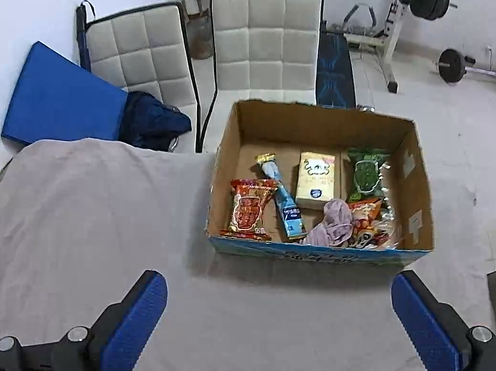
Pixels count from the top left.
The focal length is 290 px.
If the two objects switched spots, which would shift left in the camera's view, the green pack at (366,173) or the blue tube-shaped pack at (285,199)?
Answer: The green pack.
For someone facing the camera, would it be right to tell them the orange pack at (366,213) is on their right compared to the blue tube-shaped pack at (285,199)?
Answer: No.
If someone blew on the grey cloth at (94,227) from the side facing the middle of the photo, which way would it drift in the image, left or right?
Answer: Left.
